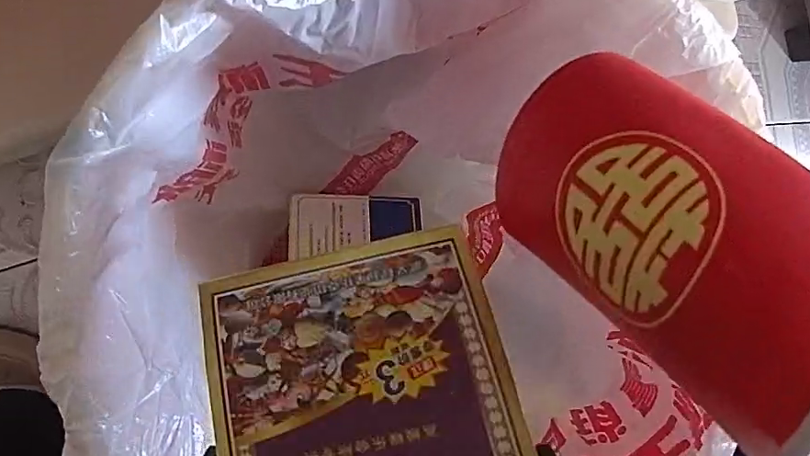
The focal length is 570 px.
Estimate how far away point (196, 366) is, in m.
0.191
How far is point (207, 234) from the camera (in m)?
0.250
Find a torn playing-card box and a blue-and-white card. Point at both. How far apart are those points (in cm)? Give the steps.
Torn playing-card box: pixel (375, 428), depth ≈ 10.3 cm
Blue-and-white card: pixel (357, 222), depth ≈ 35.0 cm
Difference across the image ≈ 7.8 cm
Depth difference = 35.0 - 10.3 = 24.7 cm
Total distance = √(difference across the image² + depth difference²) = √(7.8² + 24.7²) = 25.9 cm
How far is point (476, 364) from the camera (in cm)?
10.8
